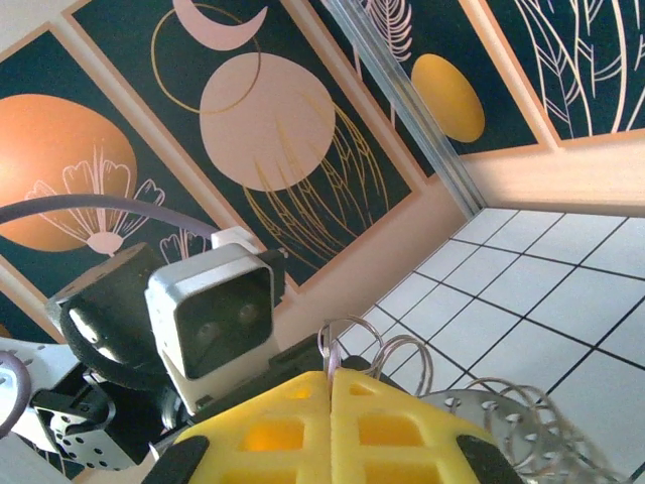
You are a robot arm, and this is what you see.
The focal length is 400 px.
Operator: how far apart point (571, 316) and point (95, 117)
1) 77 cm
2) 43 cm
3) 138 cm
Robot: 1
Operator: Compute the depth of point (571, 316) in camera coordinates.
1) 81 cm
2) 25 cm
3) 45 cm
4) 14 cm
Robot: 3
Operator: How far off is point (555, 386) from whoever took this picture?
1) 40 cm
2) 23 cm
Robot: 1
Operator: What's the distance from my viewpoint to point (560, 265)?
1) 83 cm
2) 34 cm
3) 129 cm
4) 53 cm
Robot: 4
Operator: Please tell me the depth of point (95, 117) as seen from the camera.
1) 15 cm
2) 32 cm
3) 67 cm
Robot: 3
